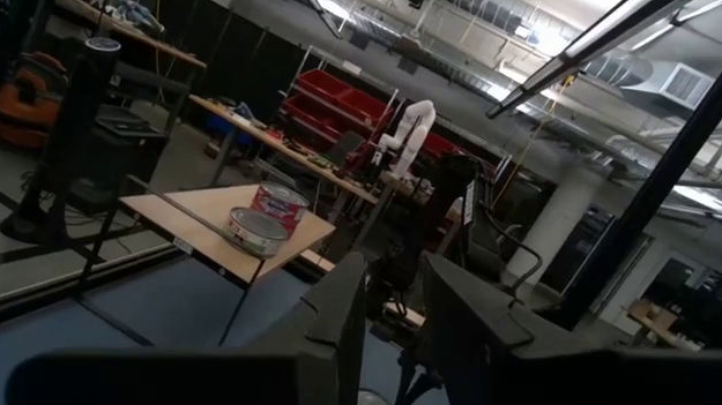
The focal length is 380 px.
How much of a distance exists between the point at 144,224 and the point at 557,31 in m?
3.712

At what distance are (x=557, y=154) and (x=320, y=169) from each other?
3159mm

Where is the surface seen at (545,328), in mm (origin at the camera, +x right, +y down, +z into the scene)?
(32, 22, 64)

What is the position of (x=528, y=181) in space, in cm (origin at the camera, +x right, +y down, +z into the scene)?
(207.0, -25.6, 460.5)

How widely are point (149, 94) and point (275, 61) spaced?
1.393 meters

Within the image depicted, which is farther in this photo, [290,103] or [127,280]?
[290,103]

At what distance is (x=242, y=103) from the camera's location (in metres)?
3.452

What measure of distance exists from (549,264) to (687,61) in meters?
2.475

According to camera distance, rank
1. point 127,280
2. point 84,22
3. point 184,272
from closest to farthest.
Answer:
1. point 127,280
2. point 184,272
3. point 84,22

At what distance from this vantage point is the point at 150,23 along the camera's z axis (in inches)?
144.48

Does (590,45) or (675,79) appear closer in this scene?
(590,45)

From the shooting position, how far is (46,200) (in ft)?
5.992

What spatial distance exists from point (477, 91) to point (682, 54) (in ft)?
6.413

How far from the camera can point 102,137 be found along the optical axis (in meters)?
2.073

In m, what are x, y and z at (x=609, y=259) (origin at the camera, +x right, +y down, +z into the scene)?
(0.490, 0.112, 0.728)

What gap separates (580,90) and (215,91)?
397.0cm

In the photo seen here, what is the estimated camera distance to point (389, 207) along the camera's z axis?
3.046 meters

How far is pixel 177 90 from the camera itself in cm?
363.1

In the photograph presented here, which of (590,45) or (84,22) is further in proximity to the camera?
(84,22)

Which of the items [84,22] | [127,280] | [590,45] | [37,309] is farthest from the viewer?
[84,22]

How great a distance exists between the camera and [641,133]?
12.330ft

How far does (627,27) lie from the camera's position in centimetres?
192.3

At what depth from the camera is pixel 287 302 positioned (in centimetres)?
73.9
